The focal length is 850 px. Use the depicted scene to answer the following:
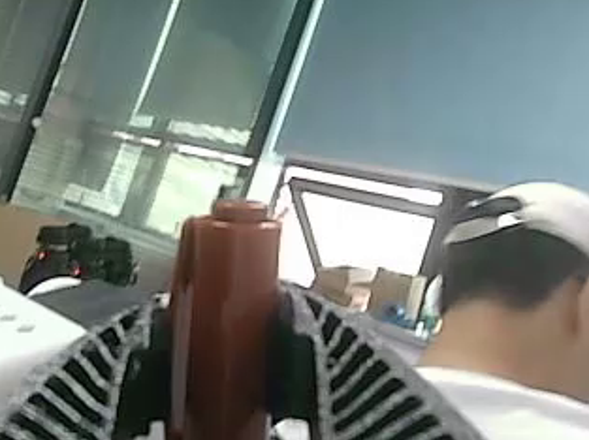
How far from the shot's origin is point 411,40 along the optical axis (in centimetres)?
331.7

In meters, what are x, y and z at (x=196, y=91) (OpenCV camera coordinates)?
(-0.418, -0.550, 3.615)

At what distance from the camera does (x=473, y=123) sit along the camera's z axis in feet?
9.721

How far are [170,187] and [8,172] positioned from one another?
70.4 centimetres

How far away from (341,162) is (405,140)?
0.308 m

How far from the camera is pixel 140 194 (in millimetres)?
3504

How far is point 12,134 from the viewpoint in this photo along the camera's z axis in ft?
10.199

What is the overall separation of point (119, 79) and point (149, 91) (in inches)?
5.54

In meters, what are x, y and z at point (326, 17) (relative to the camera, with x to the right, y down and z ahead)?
(0.141, -0.891, 3.730)

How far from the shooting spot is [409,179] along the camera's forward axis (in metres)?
3.073

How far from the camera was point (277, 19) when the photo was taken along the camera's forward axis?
383.7 centimetres

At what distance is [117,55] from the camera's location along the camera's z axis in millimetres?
3377

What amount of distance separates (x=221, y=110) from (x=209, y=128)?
9.9cm

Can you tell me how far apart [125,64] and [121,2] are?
24.5 centimetres

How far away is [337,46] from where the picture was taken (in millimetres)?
3613

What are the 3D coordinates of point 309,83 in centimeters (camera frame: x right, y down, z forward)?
(6.5, -58.9, 366.2)

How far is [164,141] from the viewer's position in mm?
3529

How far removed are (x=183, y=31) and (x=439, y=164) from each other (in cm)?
126.7
